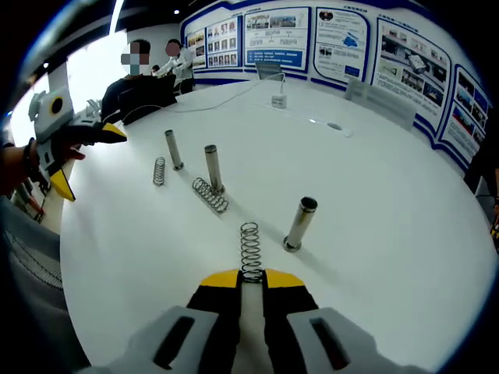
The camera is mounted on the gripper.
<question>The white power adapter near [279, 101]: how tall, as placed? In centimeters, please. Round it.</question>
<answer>I'd say 4 cm.</answer>
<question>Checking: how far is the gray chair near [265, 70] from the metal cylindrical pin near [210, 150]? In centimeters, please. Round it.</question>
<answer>Straight line: 196 cm.</answer>
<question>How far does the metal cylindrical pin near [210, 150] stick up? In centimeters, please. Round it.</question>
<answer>I'd say 6 cm.</answer>
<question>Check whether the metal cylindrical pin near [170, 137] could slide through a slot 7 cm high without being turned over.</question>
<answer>yes</answer>
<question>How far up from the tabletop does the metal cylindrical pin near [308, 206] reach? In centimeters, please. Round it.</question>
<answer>It's 6 cm tall.</answer>
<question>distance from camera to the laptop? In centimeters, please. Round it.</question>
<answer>Roughly 40 cm.</answer>
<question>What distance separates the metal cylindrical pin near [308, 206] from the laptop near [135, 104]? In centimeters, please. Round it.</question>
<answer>Somewhere around 62 cm.</answer>
